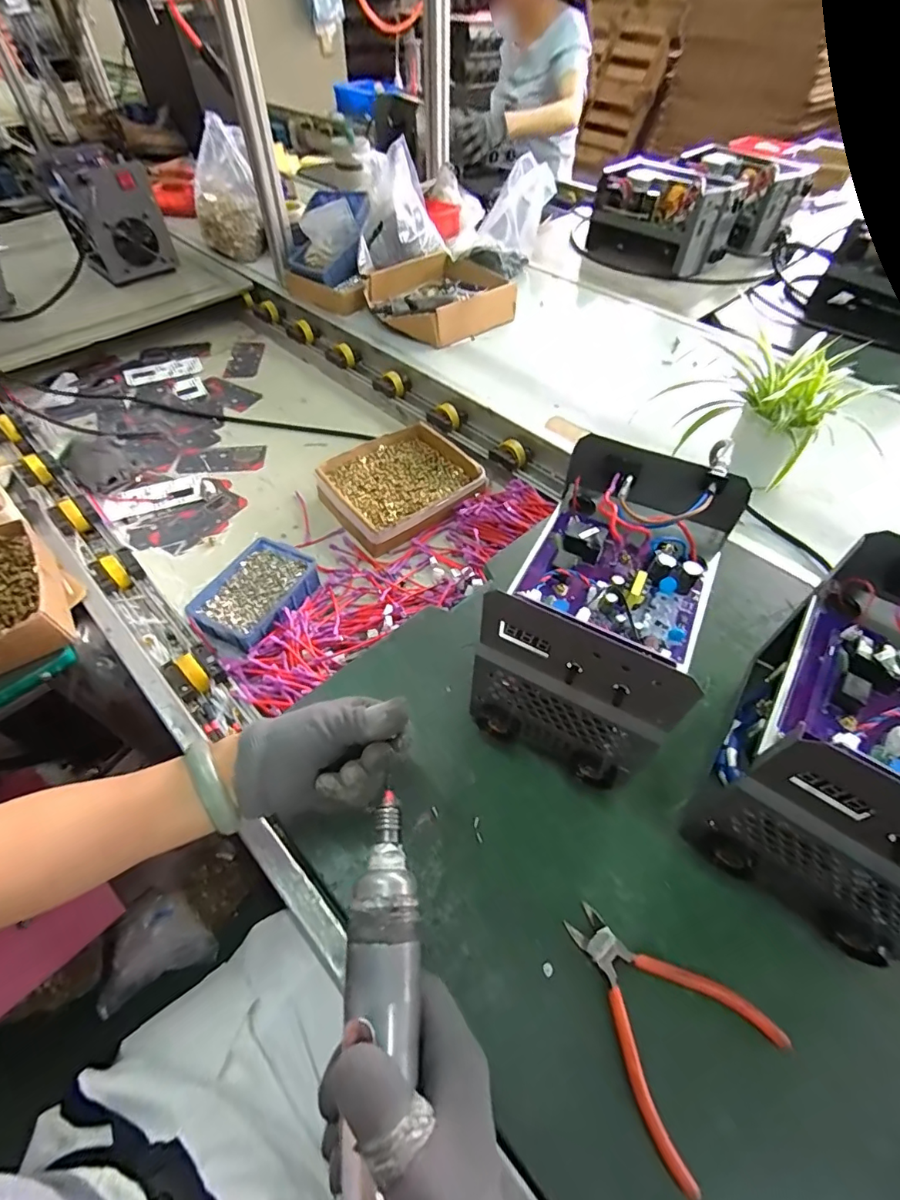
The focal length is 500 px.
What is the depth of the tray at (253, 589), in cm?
65.7
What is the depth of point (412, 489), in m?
0.776
